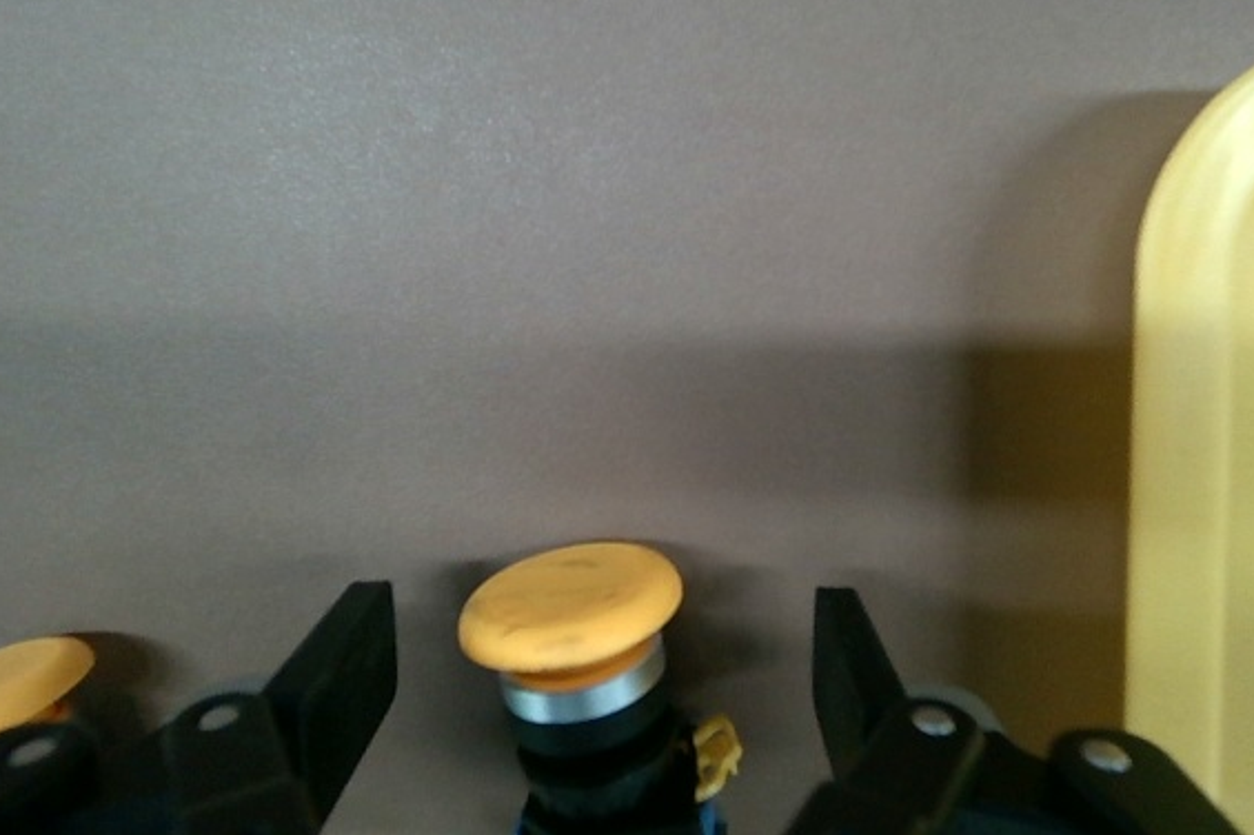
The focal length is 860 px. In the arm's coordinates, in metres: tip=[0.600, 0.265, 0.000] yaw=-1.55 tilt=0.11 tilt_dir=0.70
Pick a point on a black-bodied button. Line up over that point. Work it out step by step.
Black-bodied button: pixel (580, 662)
Going straight down, the gripper lands at: (612, 620)
Offset right in the picture: about -0.002 m
Offset up in the picture: about 0.002 m
Picture right, in the arm's axes = (cos(yaw), sin(yaw)) = (cos(-1.55), sin(-1.55)) = (0.021, -1.000)
Picture up, in the arm's axes = (-sin(yaw), cos(yaw)) = (1.000, 0.021)
Move = offset right * picture right + offset up * picture up = -0.002 * (0.021, -1.000) + 0.002 * (1.000, 0.021) = (0.002, 0.002) m
Goal = tip + move = (0.600, 0.265) + (0.002, 0.002) = (0.602, 0.267) m
Length of the move = sqrt(0.002^2 + 0.002^2) = 0.003 m
Already lined up (within 0.02 m)? 0.003 < 0.02, so yes
